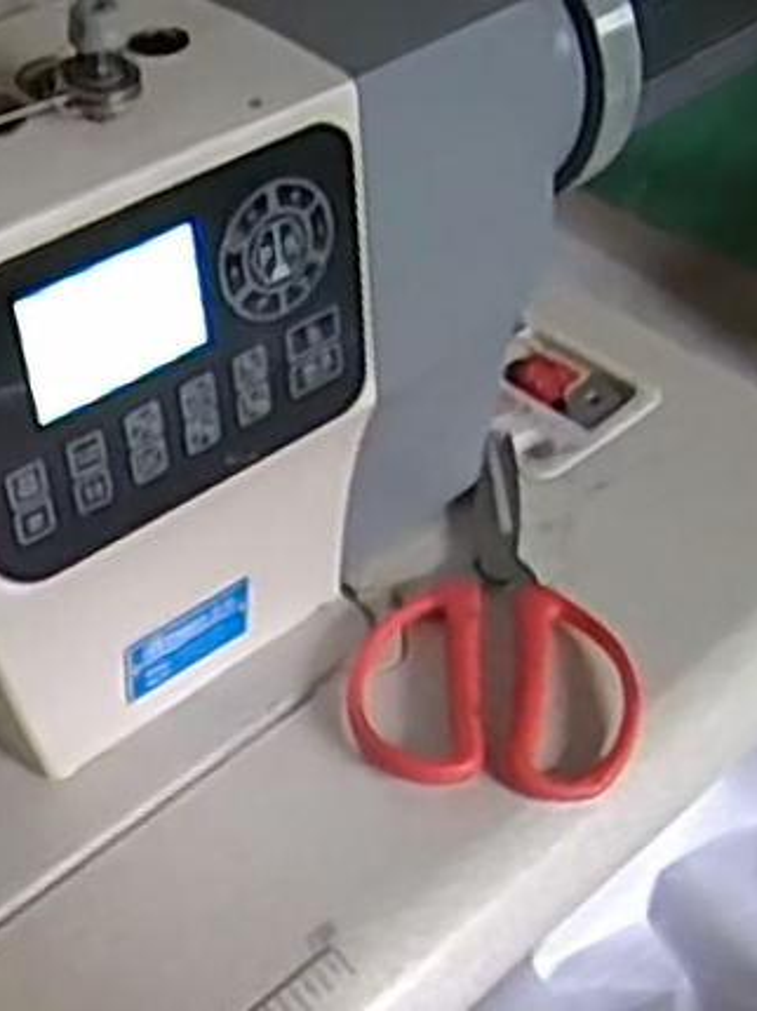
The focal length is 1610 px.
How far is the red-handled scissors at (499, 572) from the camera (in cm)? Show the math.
Opposite edges: (501, 433), (504, 785)
Actual span across the view ≈ 13.6 cm
Span in pixels = sqrt((504 - 501)^2 + (785 - 433)^2) = 352 px
Distance = focal length * actual span / span in pixels = 1610 * 13.6 / 352 = 62.2 cm
